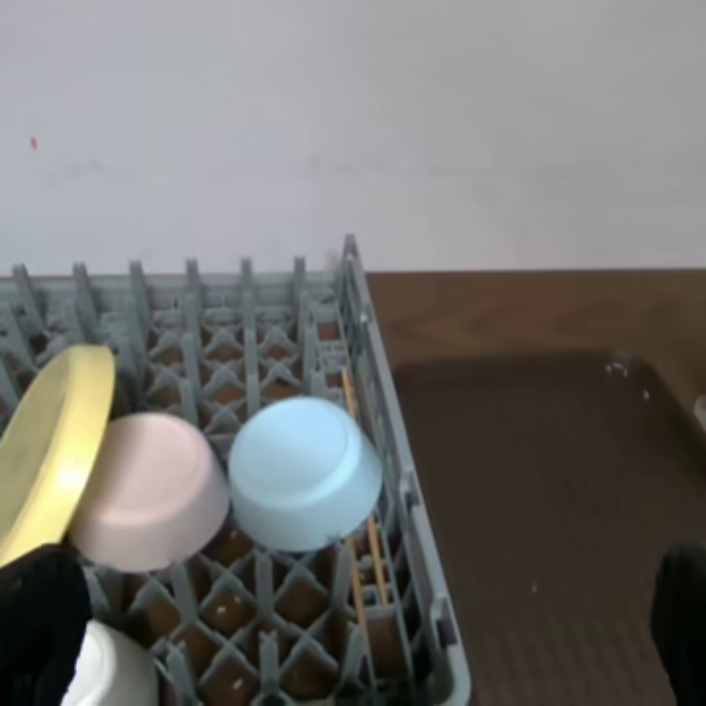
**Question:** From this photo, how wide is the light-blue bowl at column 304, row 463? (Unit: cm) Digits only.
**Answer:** 10.9

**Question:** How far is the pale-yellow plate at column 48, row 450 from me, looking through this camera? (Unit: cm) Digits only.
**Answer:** 37.3

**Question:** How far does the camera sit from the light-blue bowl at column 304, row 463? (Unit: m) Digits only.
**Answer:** 0.449

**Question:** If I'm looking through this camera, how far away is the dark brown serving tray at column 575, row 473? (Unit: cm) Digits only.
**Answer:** 58.8

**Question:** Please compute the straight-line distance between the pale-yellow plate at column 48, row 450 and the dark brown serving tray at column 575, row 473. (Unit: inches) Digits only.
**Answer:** 17.4

